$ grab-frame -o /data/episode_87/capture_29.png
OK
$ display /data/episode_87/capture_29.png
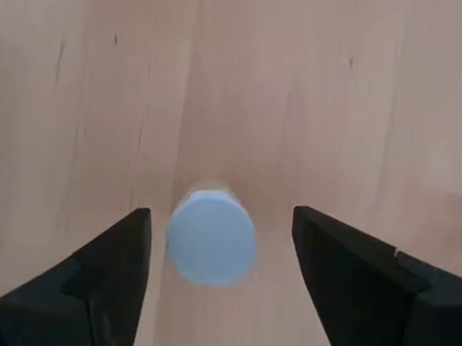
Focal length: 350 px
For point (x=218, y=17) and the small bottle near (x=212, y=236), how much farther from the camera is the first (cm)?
About 5.7cm.
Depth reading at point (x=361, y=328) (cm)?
About 8.1cm.
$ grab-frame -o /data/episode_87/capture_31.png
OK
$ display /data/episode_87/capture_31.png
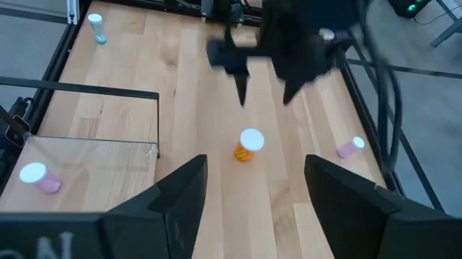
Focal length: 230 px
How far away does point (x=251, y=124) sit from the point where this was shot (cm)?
About 53.3cm.
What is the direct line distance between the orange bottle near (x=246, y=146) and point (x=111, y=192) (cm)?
About 22.9cm.
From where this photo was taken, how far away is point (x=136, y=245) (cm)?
About 4.8cm.
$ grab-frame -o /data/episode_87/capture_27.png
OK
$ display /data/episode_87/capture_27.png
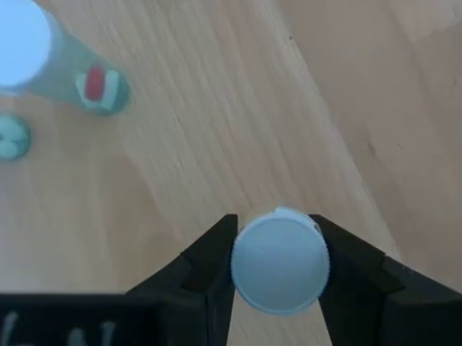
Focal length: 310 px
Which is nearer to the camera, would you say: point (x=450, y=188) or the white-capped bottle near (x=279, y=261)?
The white-capped bottle near (x=279, y=261).
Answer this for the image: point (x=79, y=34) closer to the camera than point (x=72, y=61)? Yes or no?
No.
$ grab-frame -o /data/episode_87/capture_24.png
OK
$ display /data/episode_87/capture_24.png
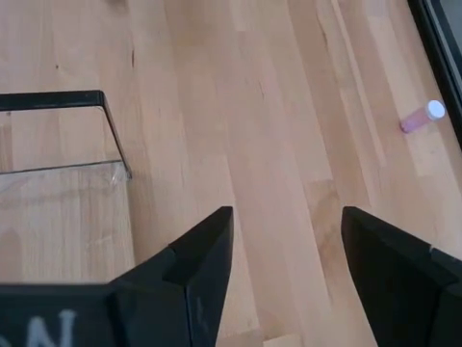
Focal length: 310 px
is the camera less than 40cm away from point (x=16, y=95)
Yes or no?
Yes.
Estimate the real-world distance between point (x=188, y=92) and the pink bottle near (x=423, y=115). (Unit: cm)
About 32.8cm.
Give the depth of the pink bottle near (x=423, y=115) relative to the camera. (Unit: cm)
About 42.0cm.
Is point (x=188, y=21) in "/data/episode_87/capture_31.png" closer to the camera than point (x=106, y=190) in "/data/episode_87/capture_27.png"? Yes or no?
No.
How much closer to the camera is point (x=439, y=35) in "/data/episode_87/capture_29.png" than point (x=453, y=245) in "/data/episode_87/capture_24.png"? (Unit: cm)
26.7cm.
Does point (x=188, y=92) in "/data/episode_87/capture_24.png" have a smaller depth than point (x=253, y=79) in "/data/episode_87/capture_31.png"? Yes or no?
Yes.
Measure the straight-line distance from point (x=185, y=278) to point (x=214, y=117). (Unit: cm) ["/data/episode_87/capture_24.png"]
About 36.1cm.
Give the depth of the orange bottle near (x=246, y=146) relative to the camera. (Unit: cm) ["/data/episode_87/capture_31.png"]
About 42.4cm.
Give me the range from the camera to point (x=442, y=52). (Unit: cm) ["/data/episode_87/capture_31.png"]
About 262.3cm.
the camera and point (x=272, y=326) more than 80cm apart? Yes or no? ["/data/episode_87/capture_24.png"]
No.
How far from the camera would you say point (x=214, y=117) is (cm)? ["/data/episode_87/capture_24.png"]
About 41.3cm.
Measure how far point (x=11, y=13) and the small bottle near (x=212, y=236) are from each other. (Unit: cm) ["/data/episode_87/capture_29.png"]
About 14.0cm.
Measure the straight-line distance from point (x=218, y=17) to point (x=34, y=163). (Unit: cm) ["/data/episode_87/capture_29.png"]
About 10.8cm.
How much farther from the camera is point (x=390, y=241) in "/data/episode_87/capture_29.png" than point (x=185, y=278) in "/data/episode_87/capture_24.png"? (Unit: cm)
10.8cm.
